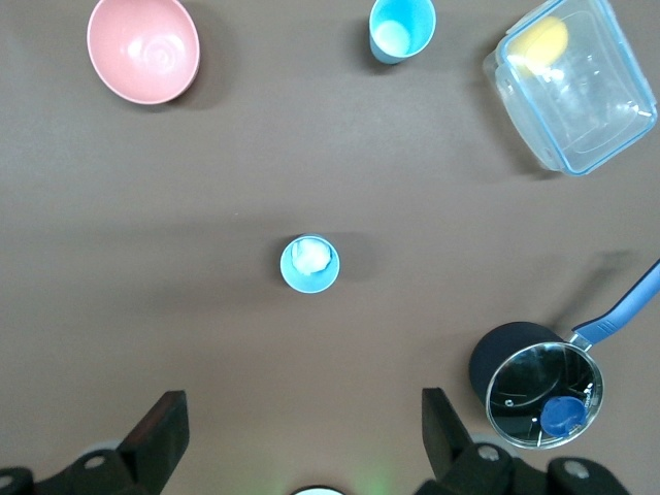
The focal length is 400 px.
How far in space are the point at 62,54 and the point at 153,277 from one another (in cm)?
32.3

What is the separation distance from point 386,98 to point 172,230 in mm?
358

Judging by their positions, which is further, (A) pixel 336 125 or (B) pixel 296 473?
(B) pixel 296 473

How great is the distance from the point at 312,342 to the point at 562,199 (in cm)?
43.3

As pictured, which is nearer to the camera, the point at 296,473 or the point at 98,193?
the point at 98,193

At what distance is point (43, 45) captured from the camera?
0.521 metres

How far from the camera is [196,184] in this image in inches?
22.33

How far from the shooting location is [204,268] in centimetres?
59.6

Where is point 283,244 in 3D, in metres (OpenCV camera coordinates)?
(-0.073, -0.006, 0.591)

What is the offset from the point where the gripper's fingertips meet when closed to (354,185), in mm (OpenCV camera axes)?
(42, -152, 410)

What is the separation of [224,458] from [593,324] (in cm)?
61.0

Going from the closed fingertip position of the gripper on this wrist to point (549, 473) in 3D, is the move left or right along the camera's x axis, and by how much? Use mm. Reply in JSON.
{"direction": "right", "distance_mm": 65}

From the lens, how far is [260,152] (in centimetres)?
56.0

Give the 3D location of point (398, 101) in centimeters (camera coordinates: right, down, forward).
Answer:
(9.1, -20.3, 54.8)

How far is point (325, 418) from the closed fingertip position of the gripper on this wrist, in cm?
54.1

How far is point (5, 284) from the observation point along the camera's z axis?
0.592m

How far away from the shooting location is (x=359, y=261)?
1.969 feet

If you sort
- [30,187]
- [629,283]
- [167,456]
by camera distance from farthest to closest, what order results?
[629,283] → [30,187] → [167,456]

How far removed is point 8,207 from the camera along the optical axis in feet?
1.861

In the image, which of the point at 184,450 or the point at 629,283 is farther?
the point at 629,283

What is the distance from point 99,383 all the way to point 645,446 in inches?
36.20

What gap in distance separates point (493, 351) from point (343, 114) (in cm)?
40.5

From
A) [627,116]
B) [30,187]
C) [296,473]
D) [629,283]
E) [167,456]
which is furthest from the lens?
[296,473]

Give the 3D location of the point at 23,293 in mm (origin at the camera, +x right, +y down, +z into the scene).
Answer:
(-467, 67, 597)

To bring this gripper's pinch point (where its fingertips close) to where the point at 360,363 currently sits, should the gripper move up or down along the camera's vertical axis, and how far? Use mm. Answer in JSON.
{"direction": "down", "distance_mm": 123}

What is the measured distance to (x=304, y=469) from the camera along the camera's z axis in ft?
2.232

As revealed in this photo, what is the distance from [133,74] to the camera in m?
0.514
